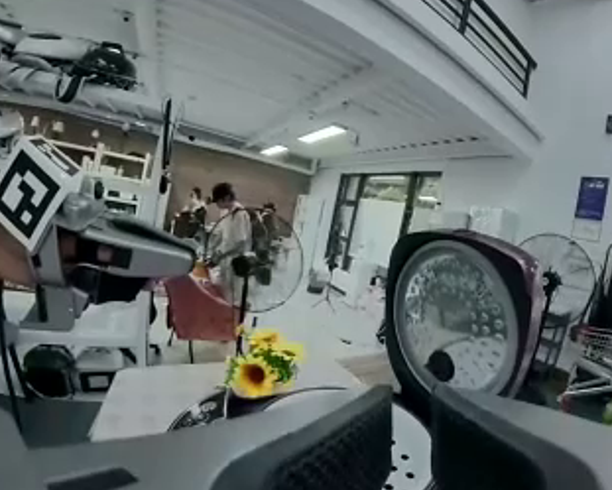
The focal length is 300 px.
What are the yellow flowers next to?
The yellow flowers are next to a dark-rimmed round object on the table.

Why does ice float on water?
Ice floats because it is less dense than liquid water.

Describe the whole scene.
A bright indoor workspace with white walls and a mezzanine is seen from between two dark gripper fingers. Yellow flowers sit by a pale table, with a round clear-fronted object to the right and a robot arm carrying a black-and-white marker to the left. Behind them are standing fans, shelves, a few people and a dark-framed glass doorway.

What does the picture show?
It shows a gripper's view of a workshop-like room with yellow flowers, a robot arm, standing fans and people in the background.

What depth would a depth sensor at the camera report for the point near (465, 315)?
Roughly 1.2 feet.

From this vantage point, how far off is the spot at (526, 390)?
Roughly 6.4 feet.

